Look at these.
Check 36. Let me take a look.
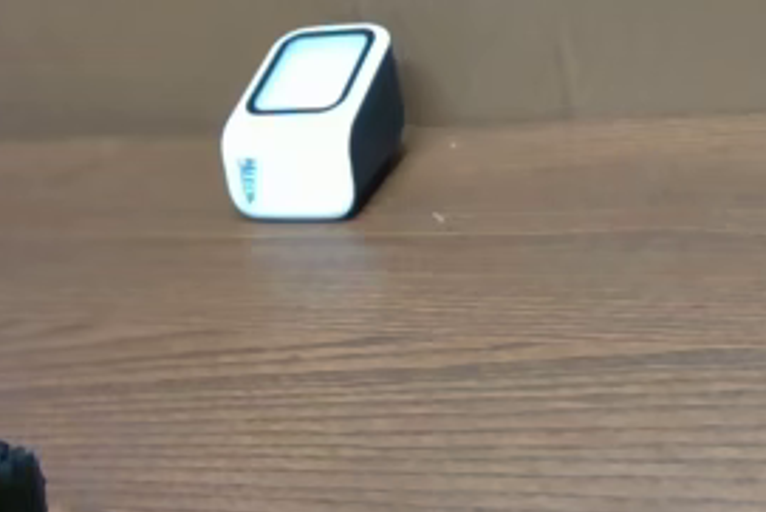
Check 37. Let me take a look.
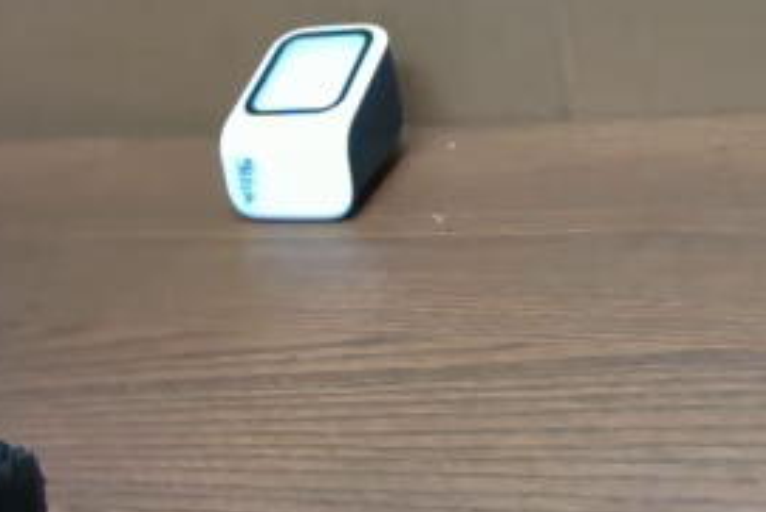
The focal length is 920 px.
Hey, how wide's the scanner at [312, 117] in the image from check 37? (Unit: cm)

Around 11.6 cm across.

